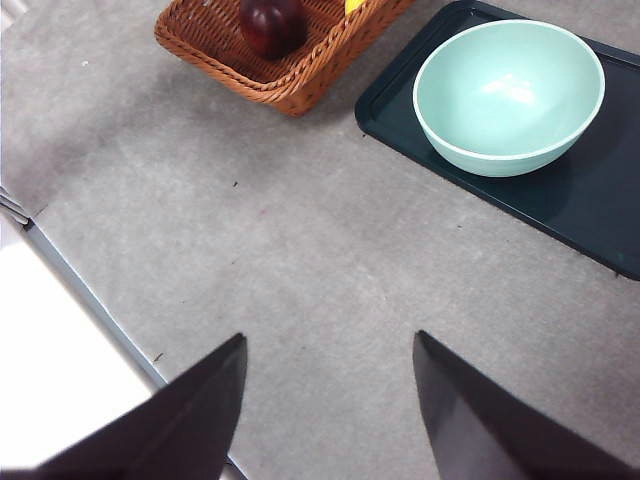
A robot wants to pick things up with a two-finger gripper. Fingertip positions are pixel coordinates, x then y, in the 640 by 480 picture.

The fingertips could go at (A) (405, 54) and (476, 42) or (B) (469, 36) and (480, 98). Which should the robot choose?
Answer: B

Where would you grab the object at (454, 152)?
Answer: [[393, 117], [495, 113]]

